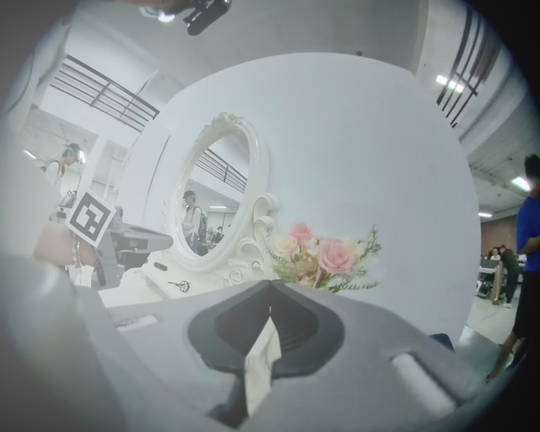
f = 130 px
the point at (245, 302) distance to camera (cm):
7.0
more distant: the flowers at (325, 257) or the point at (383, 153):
point at (383, 153)
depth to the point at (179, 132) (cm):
80.8
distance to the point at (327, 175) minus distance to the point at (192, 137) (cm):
-33.6
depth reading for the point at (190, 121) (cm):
75.8
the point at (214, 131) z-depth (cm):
53.5
